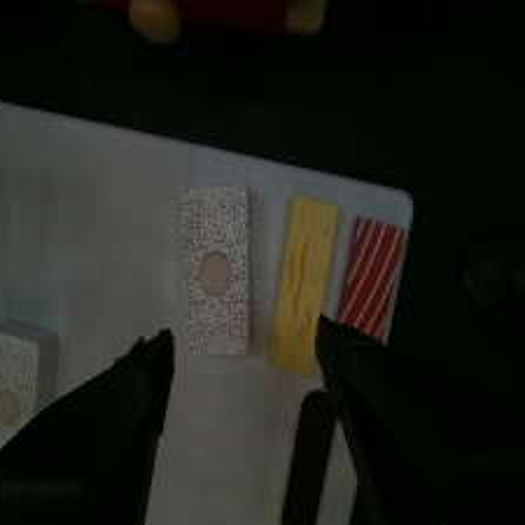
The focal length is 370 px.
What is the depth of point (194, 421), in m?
0.235
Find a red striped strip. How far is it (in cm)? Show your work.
Position in the image: (376, 250)
Edge pixels: (348, 273), (392, 282)
Span in the image = sqrt((392 - 348)^2 + (282 - 273)^2) = 45 px
True span: about 2.3 cm
Depth = focal length * true span / span in the image = 370 * 2.3 / 45 = 18.9 cm
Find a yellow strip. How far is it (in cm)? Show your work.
Position in the image: (311, 225)
Edge pixels: (282, 282), (323, 289)
Span in the image = sqrt((323 - 282)^2 + (289 - 282)^2) = 42 px
True span: about 2.3 cm
Depth = focal length * true span / span in the image = 370 * 2.3 / 42 = 20.3 cm
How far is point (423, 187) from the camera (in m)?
0.201
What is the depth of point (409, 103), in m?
0.197
